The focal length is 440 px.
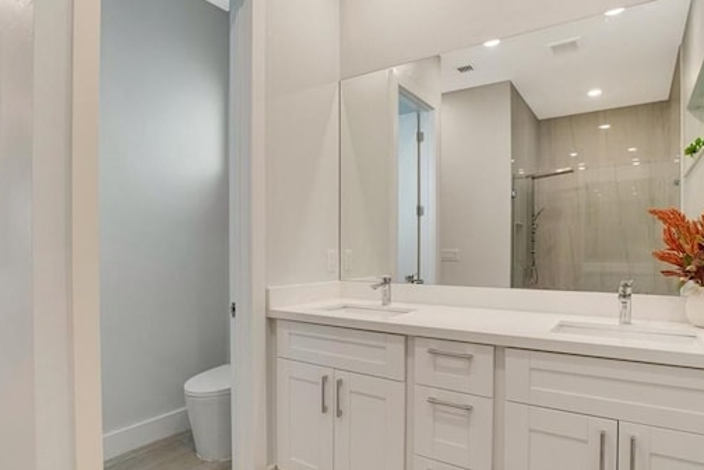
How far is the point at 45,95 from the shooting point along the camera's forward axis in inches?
47.8

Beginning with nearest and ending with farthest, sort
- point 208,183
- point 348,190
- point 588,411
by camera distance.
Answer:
point 588,411 < point 348,190 < point 208,183

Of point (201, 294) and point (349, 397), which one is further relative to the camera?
point (201, 294)

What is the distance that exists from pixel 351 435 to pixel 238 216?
3.47ft

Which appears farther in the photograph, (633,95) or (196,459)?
(196,459)

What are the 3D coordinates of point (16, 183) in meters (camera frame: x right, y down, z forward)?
(-1.06, -0.16, 1.30)

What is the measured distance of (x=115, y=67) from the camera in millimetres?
2393

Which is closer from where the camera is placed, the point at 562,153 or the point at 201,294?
the point at 562,153

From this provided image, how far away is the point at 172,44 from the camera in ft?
8.90

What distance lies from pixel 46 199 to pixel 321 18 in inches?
69.3

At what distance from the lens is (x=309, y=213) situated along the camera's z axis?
2289mm

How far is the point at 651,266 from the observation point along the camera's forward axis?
1.79 meters

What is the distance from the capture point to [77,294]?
1.24 meters

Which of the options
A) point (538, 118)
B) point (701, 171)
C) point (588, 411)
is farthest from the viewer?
point (538, 118)

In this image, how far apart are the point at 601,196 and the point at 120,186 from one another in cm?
242

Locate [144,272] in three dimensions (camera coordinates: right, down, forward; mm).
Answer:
(-1247, 222, 2523)

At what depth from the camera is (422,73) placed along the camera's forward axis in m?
2.32

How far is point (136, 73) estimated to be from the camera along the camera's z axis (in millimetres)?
2495

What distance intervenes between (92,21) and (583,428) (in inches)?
76.9

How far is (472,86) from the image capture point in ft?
7.23

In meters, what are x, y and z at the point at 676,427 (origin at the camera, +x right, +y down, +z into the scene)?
(0.89, 0.53, 1.28)

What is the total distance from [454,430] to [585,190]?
3.69ft

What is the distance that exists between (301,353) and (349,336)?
0.28m
